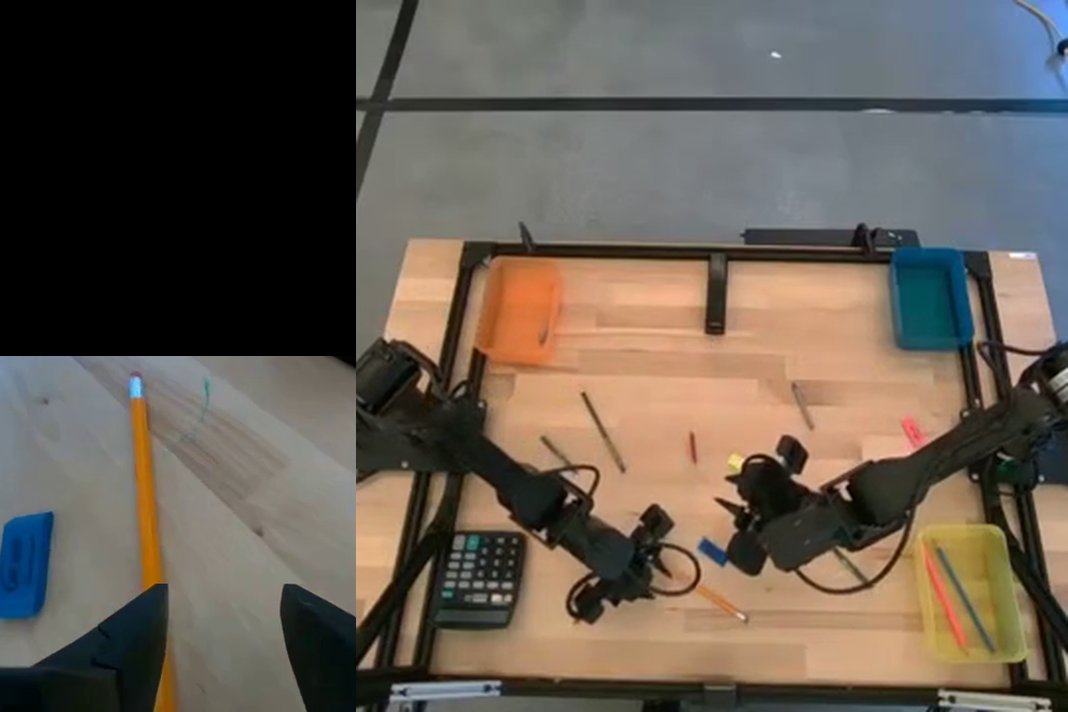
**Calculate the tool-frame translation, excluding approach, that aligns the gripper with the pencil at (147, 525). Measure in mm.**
Left: 31 millimetres and up: 11 millimetres

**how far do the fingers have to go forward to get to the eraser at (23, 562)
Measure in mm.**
Approx. 40 millimetres

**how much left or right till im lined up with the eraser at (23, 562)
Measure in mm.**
Left: 84 millimetres

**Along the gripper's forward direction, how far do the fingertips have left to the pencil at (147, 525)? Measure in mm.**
Approx. 43 millimetres

